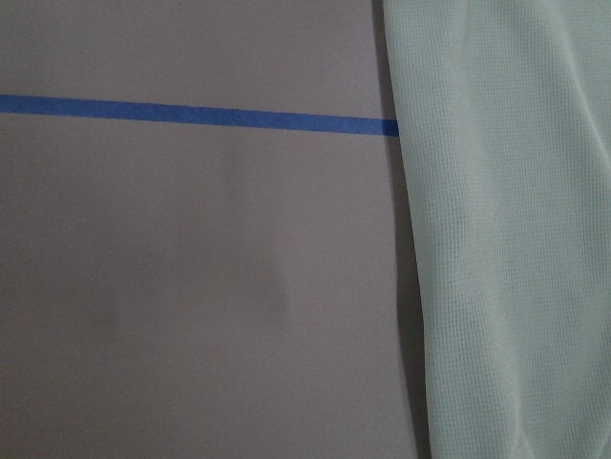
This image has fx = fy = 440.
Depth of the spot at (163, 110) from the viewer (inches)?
9.7 in

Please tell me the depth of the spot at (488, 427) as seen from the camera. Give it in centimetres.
24.2 cm

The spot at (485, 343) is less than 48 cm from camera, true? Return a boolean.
True

